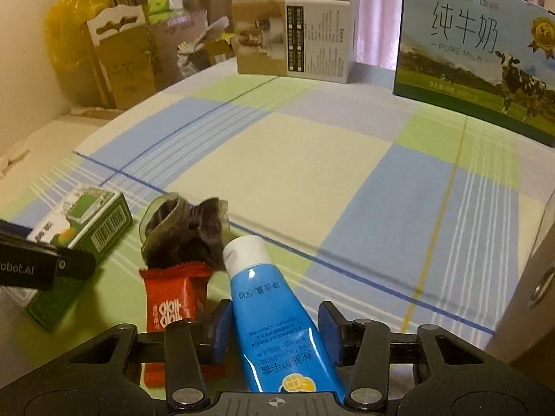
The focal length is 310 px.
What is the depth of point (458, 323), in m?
0.156
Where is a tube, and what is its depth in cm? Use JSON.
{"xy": [273, 311], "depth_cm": 13.6}
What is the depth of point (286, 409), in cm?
5.4
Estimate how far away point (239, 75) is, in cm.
44.9
